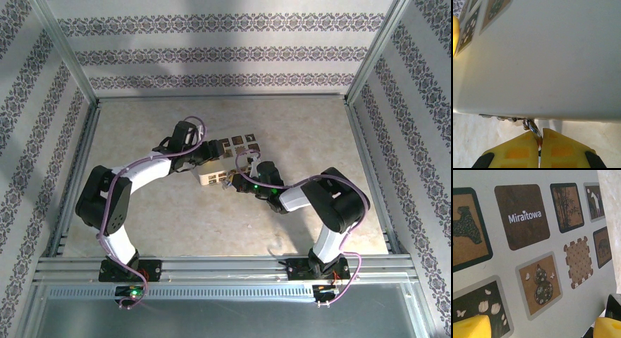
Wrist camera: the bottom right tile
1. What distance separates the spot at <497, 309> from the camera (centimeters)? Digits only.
10.5
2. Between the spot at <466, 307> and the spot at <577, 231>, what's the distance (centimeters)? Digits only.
11.2
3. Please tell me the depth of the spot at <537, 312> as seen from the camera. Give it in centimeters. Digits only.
12.8
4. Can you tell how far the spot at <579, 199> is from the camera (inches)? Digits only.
6.7
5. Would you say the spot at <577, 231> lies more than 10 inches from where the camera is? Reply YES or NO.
NO
